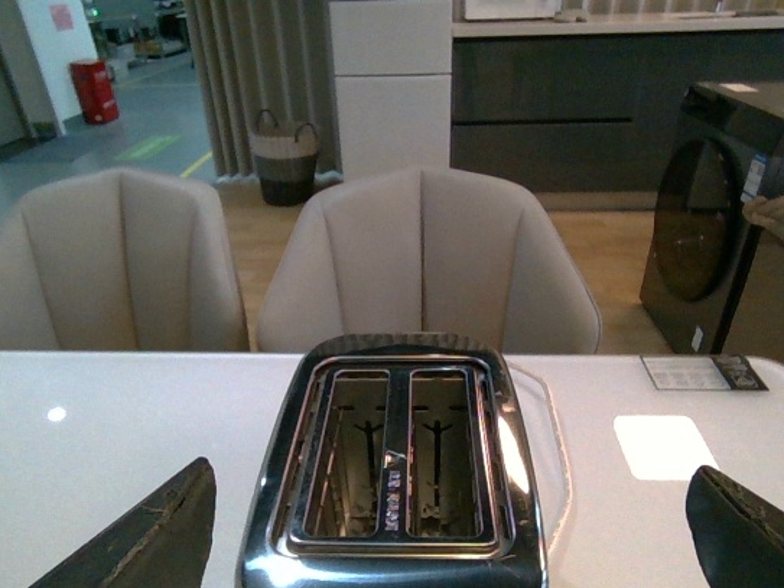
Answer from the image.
How much do the fingers need to go left or right to get in line with the silver toaster located at x=396, y=493?
0.012 m to the left, roughly.
For the hand to aim right at the silver toaster located at x=396, y=493, up or down according to its camera?
Should be down.
how much further forward from the gripper tips to the silver toaster located at x=396, y=493
Estimated 0.154 m.
